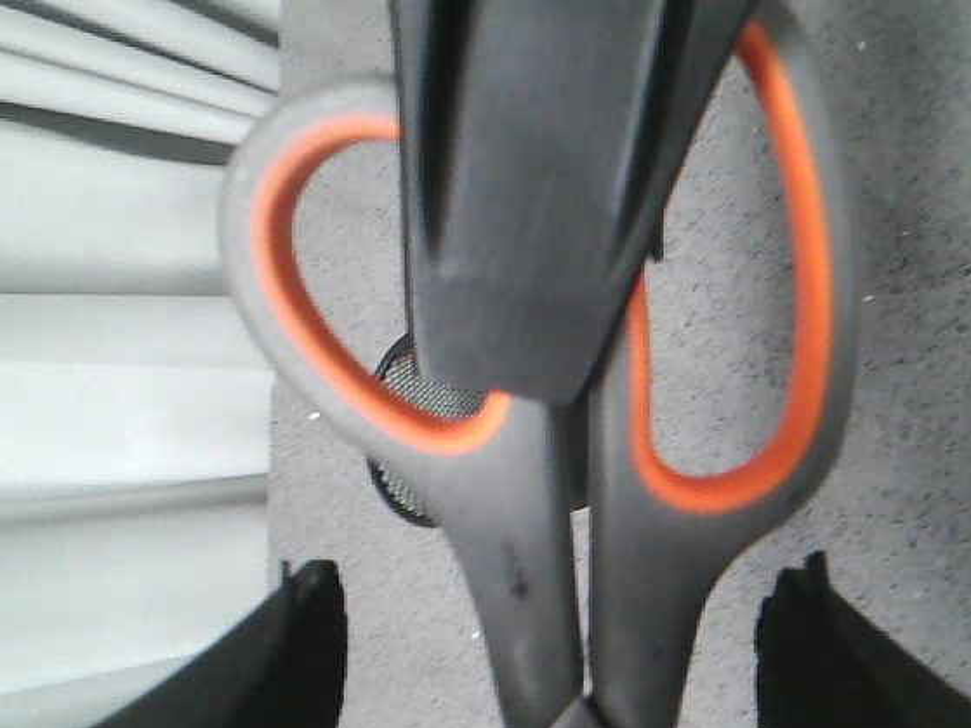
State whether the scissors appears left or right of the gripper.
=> right
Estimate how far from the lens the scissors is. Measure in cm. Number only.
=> 9.9
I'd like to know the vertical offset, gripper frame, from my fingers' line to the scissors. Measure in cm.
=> up: 2.1
